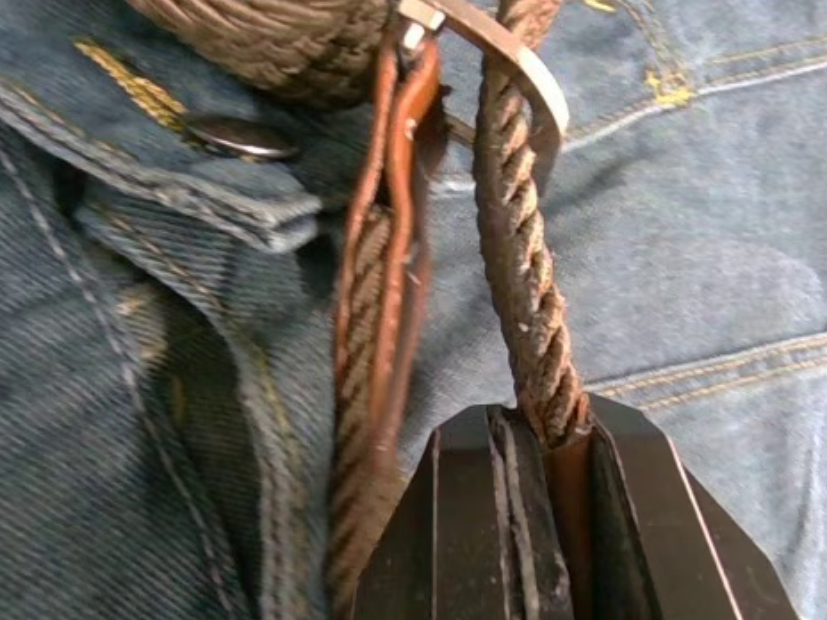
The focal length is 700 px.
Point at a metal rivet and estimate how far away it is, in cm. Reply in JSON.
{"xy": [225, 134], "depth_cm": 11.4}
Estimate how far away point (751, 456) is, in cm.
22.4
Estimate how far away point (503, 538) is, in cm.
6.6
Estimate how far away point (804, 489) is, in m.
0.238
